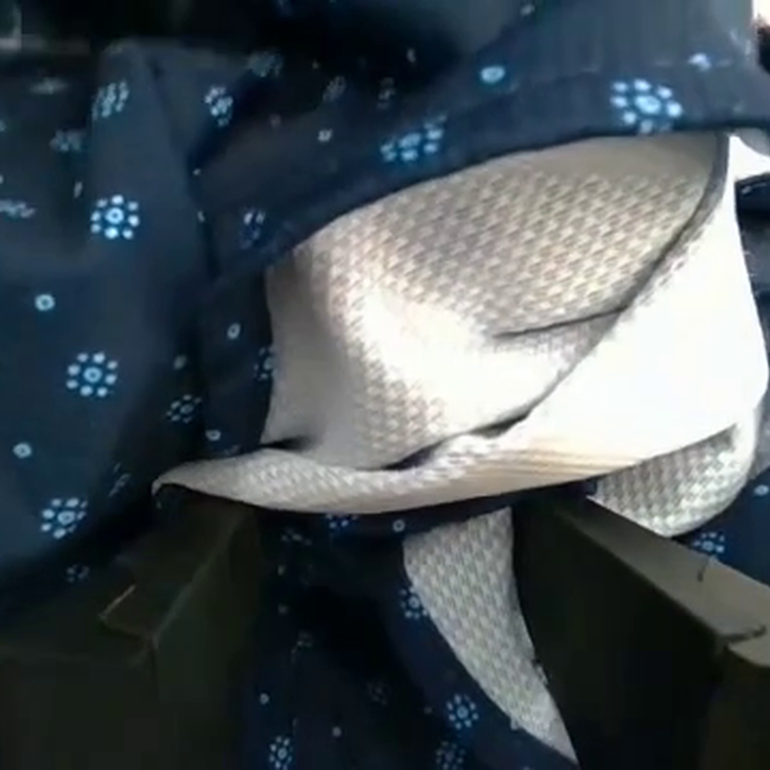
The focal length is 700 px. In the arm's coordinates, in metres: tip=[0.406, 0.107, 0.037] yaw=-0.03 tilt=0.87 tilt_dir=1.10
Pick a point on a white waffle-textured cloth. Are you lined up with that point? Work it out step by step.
White waffle-textured cloth: at (544, 321)
Where the gripper would land if lowered straight down: (388, 506)
Error right in the picture ≈ 0.001 m
Error up in the picture ≈ 0.015 m
Picture right, in the arm's axes = (cos(yaw), sin(yaw)) = (cos(-0.03), sin(-0.03)) = (1.000, -0.030)
Picture up, in the arm's axes = (-sin(yaw), cos(yaw)) = (0.030, 1.000)
Move = error right × picture right + error up × picture up = 0.001 × (1.000, -0.030) + 0.015 × (0.030, 1.000) = (0.001, 0.015) m
New position = tip + move = (0.406, 0.107) + (0.001, 0.015) = (0.407, 0.122) m
Distance to move = √(0.001² + 0.015²) = 0.015 m
Lined up (within 0.02 m)? 0.015 < 0.02, so yes
